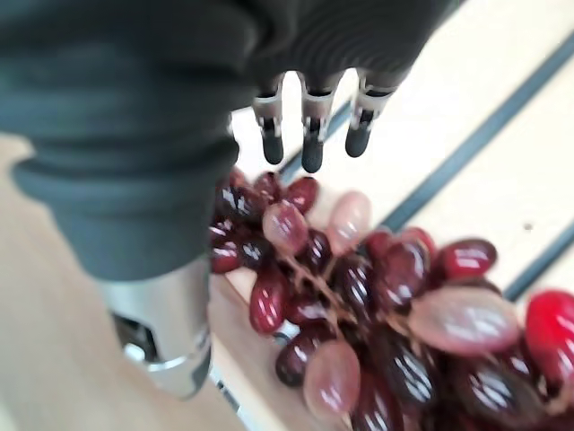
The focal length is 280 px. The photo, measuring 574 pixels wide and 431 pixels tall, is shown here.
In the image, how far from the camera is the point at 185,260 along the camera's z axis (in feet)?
0.21

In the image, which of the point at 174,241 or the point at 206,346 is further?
the point at 206,346

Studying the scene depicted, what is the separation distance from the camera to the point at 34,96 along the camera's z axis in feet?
0.13

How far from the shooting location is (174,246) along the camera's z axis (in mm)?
62

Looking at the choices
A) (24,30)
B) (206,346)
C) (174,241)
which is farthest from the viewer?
(206,346)

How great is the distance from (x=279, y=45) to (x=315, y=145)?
88 mm

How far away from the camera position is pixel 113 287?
64 millimetres

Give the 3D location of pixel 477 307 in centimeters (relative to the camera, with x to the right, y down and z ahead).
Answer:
(6.7, 2.6, 9.4)

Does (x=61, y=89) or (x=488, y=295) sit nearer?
(x=61, y=89)

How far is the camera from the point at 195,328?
0.08 meters

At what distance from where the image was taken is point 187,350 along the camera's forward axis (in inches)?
3.16

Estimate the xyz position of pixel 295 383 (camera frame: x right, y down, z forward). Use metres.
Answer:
(0.010, 0.073, 0.134)

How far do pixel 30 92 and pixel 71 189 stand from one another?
16 mm

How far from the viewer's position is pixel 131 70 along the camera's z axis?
41mm

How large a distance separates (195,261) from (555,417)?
12.8cm

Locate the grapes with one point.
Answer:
(359,296)

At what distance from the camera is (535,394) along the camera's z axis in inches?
3.66

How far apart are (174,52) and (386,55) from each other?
5.7 cm
